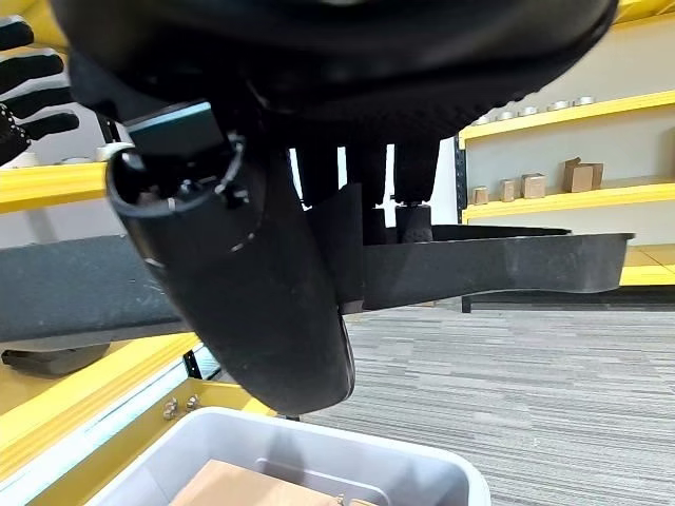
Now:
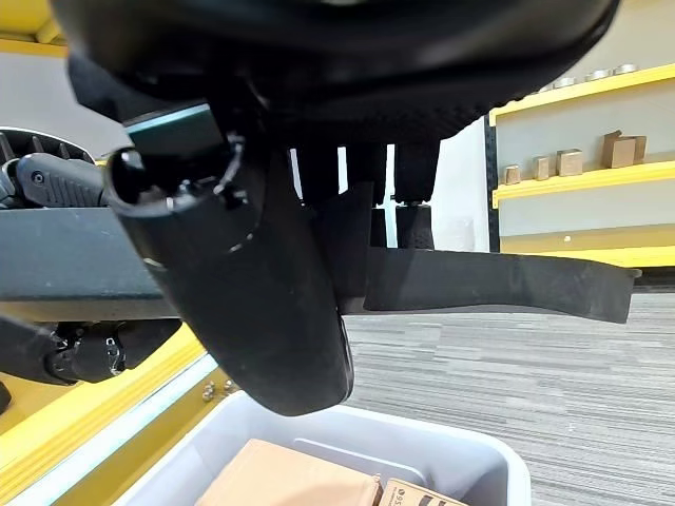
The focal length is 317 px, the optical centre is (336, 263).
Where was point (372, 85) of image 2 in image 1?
on the gripper
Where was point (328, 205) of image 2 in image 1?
on the gripper
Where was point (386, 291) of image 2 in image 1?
moved
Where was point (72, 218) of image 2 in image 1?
moved
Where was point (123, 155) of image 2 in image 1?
on the gripper
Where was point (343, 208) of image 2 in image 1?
on the gripper
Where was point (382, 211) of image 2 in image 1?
on the gripper
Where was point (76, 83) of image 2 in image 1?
on the gripper
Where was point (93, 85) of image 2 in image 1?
on the gripper
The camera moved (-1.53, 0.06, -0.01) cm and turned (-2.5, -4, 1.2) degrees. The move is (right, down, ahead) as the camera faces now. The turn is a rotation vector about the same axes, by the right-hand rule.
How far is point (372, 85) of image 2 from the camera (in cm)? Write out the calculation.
Same point in image 1: it moves with the camera, so can't triangulate
Estimated depth ≈ 5.2 cm
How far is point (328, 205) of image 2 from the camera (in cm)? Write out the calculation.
Same point in image 1: it moves with the camera, so can't triangulate
Estimated depth ≈ 9.4 cm
